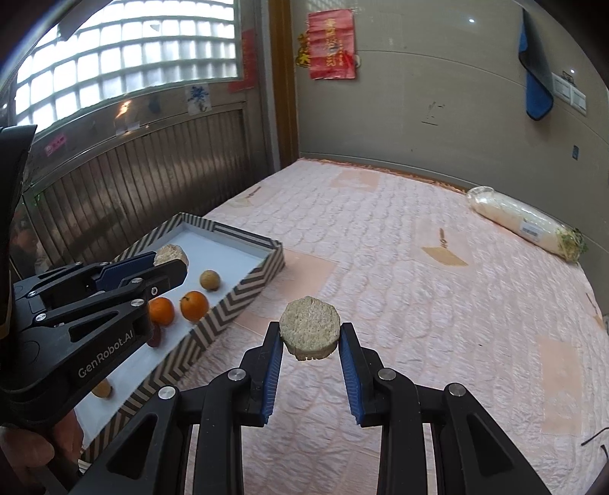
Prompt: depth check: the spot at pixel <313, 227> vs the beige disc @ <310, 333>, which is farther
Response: The spot at pixel <313, 227> is more distant.

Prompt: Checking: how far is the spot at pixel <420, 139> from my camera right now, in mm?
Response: Somewhere near 588 mm.

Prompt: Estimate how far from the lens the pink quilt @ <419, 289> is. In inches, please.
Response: It's 9.9 in away.

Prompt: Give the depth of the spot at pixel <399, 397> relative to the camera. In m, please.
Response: I'd estimate 0.063 m.

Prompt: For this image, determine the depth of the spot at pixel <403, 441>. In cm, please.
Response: 4.6 cm from the camera.

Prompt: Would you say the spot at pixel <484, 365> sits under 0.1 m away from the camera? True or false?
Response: False

